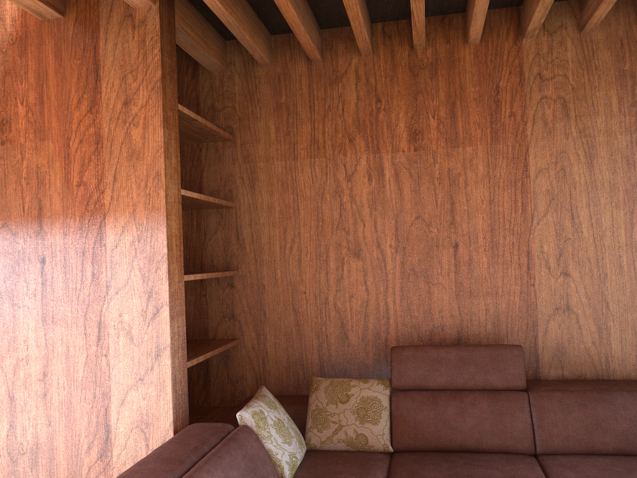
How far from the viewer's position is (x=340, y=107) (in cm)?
300

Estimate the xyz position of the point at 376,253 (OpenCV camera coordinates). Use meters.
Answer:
(0.26, 0.06, 2.95)

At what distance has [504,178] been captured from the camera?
9.32 ft

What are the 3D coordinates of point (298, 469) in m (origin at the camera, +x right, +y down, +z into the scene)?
(-0.12, 0.97, 2.35)

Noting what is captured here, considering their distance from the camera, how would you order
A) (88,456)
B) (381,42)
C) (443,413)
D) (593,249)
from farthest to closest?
(381,42) → (593,249) → (443,413) → (88,456)

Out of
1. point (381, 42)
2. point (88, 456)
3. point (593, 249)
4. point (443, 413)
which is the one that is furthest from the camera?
point (381, 42)

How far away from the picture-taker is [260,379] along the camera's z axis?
305 cm

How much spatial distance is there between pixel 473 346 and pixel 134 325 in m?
1.56

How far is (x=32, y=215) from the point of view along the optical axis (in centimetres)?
238

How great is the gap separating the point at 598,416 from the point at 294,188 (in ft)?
6.04

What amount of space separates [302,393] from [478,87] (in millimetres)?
1875

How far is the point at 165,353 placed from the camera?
2.26 meters

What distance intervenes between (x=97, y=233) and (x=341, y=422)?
1375 millimetres

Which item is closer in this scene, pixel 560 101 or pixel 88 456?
pixel 88 456

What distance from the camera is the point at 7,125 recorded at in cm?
241

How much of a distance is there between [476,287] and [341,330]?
2.45 feet

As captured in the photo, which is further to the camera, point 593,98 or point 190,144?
point 190,144

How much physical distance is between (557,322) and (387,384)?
0.92 metres

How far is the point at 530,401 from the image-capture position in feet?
8.28

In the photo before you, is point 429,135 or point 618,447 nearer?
point 618,447

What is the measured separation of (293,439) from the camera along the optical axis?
2.38m

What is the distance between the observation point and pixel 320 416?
2.62 meters

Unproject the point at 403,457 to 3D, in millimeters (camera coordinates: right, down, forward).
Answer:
(338, 956, 2453)
